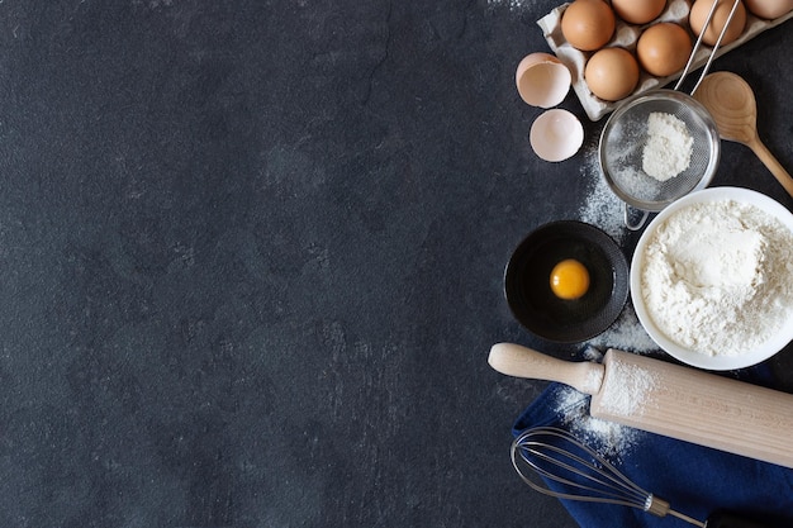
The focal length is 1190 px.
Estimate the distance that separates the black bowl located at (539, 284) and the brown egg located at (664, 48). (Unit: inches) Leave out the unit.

8.4

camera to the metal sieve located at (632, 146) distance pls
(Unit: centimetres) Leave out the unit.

96.5

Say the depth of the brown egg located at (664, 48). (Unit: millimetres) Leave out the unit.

933

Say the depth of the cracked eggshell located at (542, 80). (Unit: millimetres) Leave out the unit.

974

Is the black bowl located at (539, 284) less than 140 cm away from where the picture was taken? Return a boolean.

True

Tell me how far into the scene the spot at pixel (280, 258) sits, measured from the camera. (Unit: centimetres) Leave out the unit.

100.7

